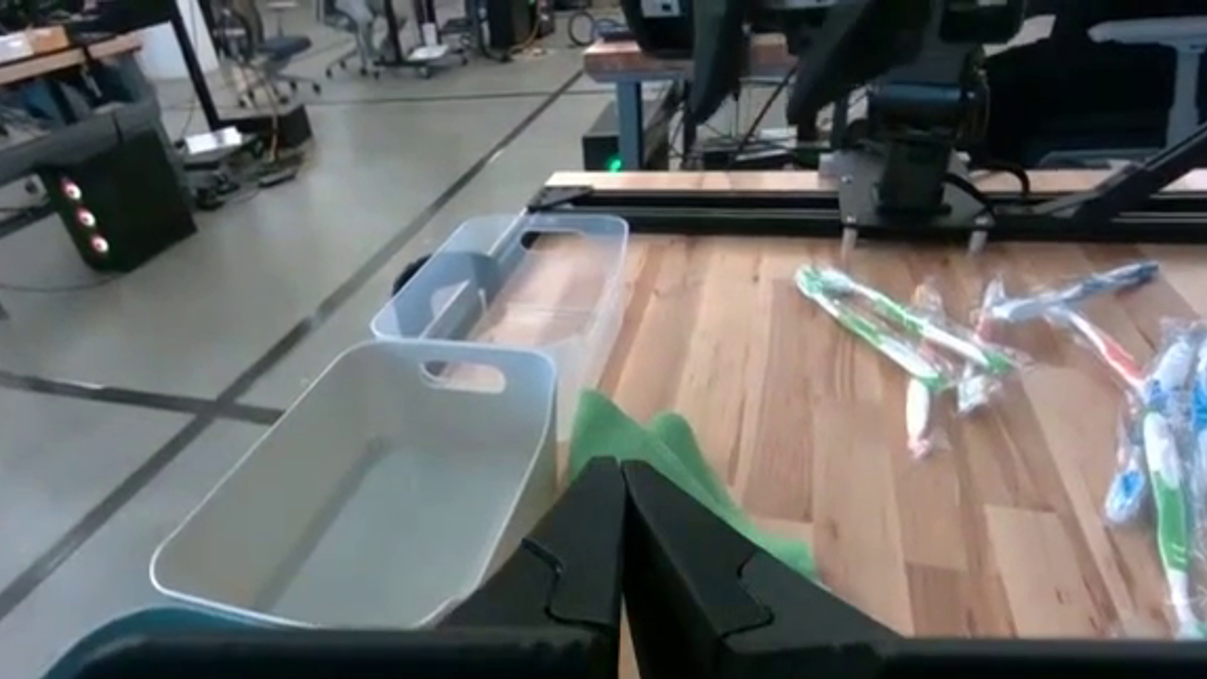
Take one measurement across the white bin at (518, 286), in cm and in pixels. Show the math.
Physical size ≈ 16.6 cm
Opposite edges: (442, 247), (613, 341)
Apparent size = √((613 − 442)² + (341 − 247)²) = 195 px
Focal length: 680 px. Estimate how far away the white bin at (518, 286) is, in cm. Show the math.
Depth = focal length × physical size / apparent size = 680 × 16.6 / 195 = 57.9 cm
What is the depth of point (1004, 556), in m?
0.342
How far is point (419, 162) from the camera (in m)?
3.980
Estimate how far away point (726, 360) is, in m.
0.510
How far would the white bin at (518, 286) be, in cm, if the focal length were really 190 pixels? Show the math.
Depth = focal length × physical size / apparent size = 190 × 16.6 / 195 = 16.2 cm
